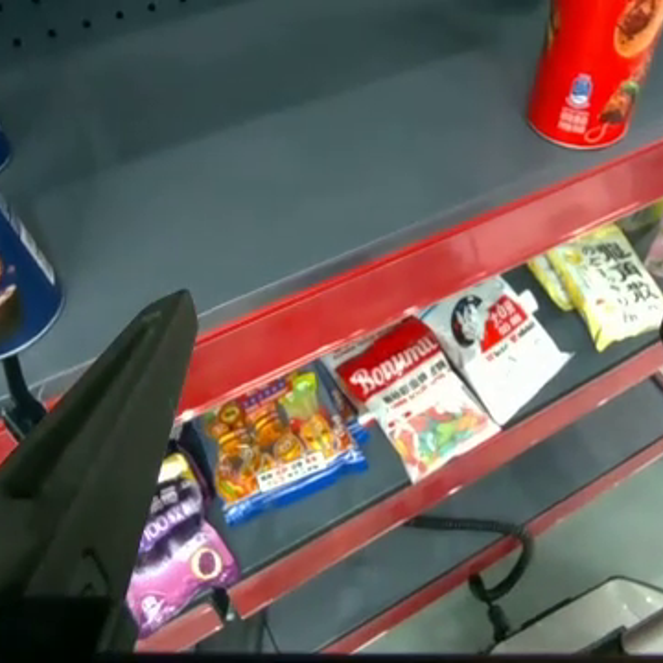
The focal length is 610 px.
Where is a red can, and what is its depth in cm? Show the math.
Pixel: (603, 30)
Opposite edges: (544, 56), (641, 78)
Size in pixels = √((641 - 544)² + (78 - 56)²) = 99 px
Physical size ≈ 5.8 cm
Depth = focal length · physical size / size in pixels = 610 · 5.8 / 99 = 35.7 cm
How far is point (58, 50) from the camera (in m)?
0.451
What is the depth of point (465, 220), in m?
0.354
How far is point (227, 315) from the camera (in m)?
0.311
